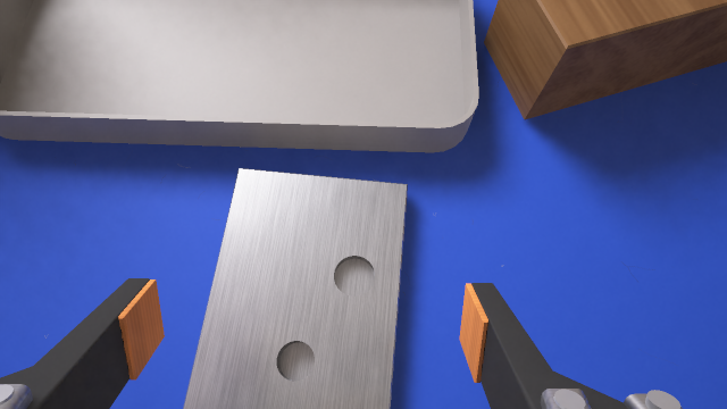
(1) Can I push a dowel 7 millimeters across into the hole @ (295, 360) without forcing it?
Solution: yes
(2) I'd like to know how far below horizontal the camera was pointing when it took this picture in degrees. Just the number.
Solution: 68
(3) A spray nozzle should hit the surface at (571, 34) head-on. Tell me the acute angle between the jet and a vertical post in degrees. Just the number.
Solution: 0
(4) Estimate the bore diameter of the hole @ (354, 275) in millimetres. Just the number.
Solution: 15
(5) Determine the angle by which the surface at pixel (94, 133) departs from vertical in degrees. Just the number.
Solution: 0
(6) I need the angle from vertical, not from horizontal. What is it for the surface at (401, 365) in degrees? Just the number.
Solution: 90
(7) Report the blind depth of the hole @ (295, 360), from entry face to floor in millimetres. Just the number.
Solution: 6
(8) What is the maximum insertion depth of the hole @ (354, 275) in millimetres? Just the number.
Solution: 4
